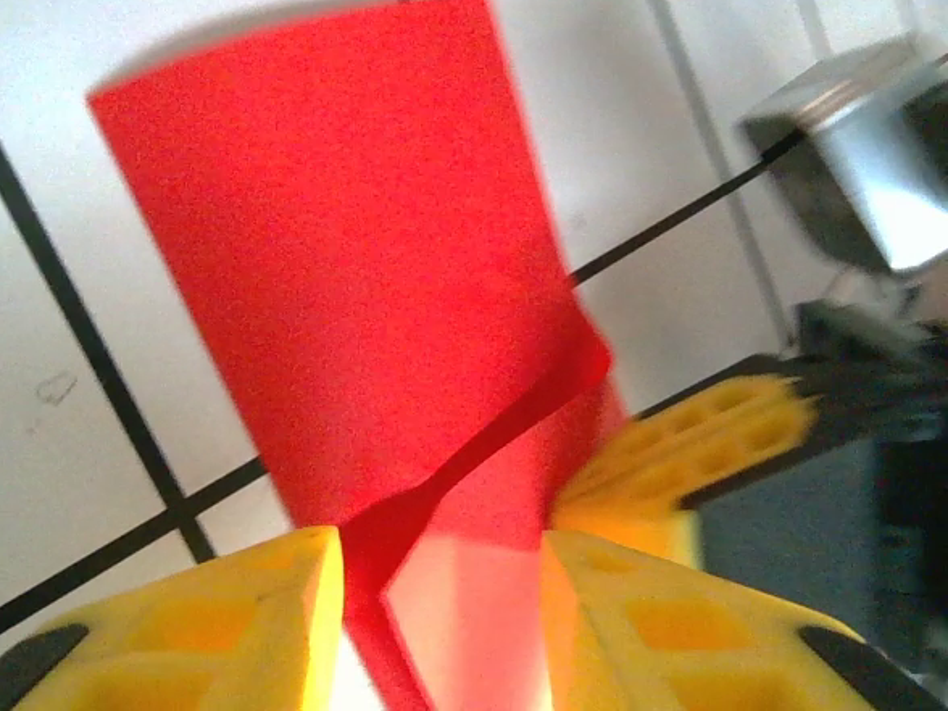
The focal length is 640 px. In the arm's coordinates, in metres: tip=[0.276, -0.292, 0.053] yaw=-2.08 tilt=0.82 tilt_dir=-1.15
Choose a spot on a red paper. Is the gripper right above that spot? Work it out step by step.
Red paper: pixel (329, 171)
Going straight down, the gripper lands at: (320, 525)
Offset right in the image ≈ 0.000 m
Offset up in the image ≈ 0.077 m
Image right, in the arm's axes = (cos(yaw), sin(yaw)) = (cos(-2.08), sin(-2.08)) = (-0.487, -0.873)
Image up, in the arm's axes = (-sin(yaw), cos(yaw)) = (0.873, -0.487)
Move = offset right × image right + offset up × image up = 0.000 × (-0.487, -0.873) + 0.077 × (0.873, -0.487) = (0.067, -0.037) m
Goal = tip + move = (0.276, -0.292) + (0.067, -0.037) = (0.343, -0.329) m
Length of the move = √(0.067² + (-0.037)²) = 0.077 m
Lined up (within 0.02 m)? 0.077 ≥ 0.02, so no
